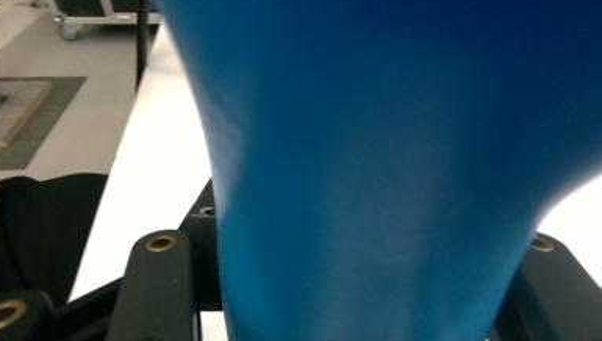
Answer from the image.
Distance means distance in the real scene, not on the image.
The spot at pixel (349,38) and the spot at pixel (549,318) are 58 mm apart.
The distance between the lens and the spot at pixel (50,125) is 1269 mm.
In the depth comparison of the spot at pixel (551,243) and the spot at pixel (349,38), the closer one is the spot at pixel (349,38).
Between the spot at pixel (516,241) and the spot at pixel (64,161), the nearer to the camera turns out to be the spot at pixel (516,241).
The spot at pixel (488,301) lies at a distance from the spot at pixel (516,241) of about 15 mm.
